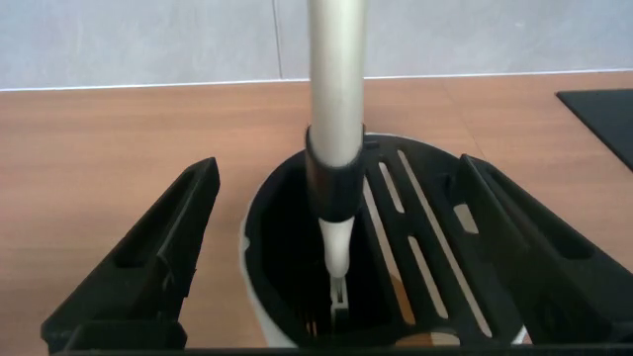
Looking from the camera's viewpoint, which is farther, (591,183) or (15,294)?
(591,183)

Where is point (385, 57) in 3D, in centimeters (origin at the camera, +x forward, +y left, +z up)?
(68.4, -15.1, 26.1)

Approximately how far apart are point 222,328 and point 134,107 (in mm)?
467

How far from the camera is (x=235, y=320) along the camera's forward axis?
1.109ft

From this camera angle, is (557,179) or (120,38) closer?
(557,179)

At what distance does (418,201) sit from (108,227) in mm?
398

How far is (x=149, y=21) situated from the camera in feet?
1.983

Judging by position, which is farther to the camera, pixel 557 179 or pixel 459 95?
pixel 459 95

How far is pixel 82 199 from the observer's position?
1.458 feet

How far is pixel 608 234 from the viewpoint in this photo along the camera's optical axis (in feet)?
1.462

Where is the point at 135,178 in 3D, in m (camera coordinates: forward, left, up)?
(0.475, 0.264, 0.003)

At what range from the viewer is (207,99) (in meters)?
0.632

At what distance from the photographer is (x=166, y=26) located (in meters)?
0.614

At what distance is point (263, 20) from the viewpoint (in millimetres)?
615

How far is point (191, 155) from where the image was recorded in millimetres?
511

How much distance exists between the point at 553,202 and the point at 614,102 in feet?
1.201

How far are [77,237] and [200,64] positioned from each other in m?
0.424
